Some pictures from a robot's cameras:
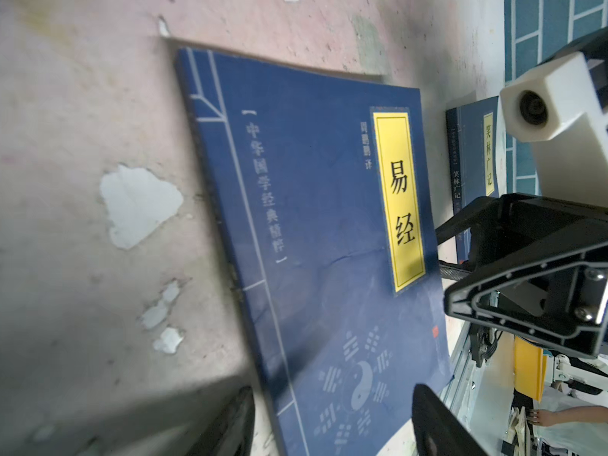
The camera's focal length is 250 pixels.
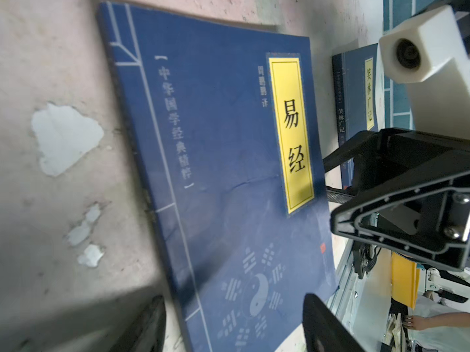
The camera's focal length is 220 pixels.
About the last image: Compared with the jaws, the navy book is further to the right in the image.
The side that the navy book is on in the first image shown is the right.
